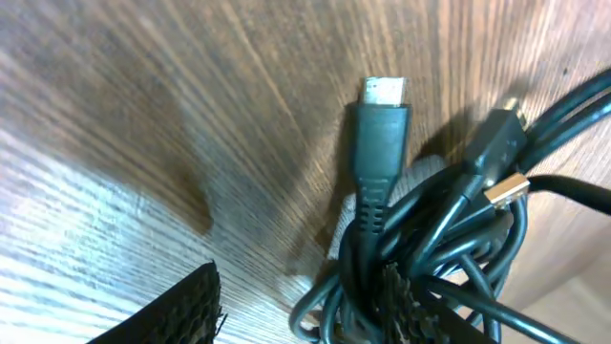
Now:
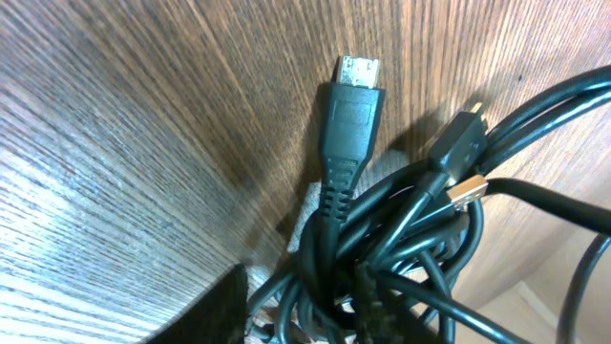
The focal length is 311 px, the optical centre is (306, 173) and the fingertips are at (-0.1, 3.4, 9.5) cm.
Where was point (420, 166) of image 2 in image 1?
[454, 170]
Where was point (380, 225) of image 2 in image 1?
[417, 229]
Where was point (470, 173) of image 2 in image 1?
[509, 172]
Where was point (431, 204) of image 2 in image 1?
[468, 206]
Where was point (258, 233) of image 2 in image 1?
[303, 241]
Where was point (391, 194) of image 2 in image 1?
[425, 201]
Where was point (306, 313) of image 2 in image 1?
[349, 317]
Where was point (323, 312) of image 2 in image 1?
[364, 318]
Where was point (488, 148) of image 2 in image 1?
[527, 144]
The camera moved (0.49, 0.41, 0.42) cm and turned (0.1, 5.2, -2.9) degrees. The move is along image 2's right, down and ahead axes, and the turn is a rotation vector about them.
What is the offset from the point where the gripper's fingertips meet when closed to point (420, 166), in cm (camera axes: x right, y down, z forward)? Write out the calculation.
Same point in image 1: (454, 170)
Lens distortion: small
Corrected for the turn = (454, 170) rotated by (-0.1, -5.2, 2.9) degrees = (421, 177)
Disparity in y = 177 − 166 = 11 px
Pixels from centre = 177 − 173 = 4 px
Depth = (focal length × move down − pixels from centre × move ahead) / disparity = (311 × 0.41 − 4 × 0.42) / 11 = (127.51 − 1.68) / 11 = 125.83 / 11 = 11.4 cm
Right of the camera = (x − centre x) × depth / focal length = (420 − 306) × 11.4 / 311 = 4.2 cm
Down from the camera = (y − centre y) × depth / focal length = (166 − 173) × 11.4 / 311 = -0.3 cm
From the fingertips = (right, down, depth) − fingertips = (4.2, -0.3, 11.4) − (-0.1, 3.4, 9.5) = (4.3, -3.7, 1.9) cm
Between the fingers? no
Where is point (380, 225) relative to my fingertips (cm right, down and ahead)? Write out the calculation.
Same point in image 1: (417, 229)
Lens distortion: small
Corrected for the turn = (417, 229) rotated by (-0.1, -5.2, 2.9) degrees = (383, 233)
Disparity in y = 233 − 225 = 8 px, too small to triangulate
Depth by eye ≈ 10.5 cm
Right of the camera = (x − centre x) × depth / focal length = (380 − 306) × 10.5 / 311 = 2.5 cm
Down from the camera = (y − centre y) × depth / focal length = (225 − 173) × 10.5 / 311 = 1.8 cm
From the fingertips = (right, down, depth) − fingertips = (2.5, 1.8, 10.5) − (-0.1, 3.4, 9.5) = (2.6, -1.6, 1.0) cm
Between the fingers? no
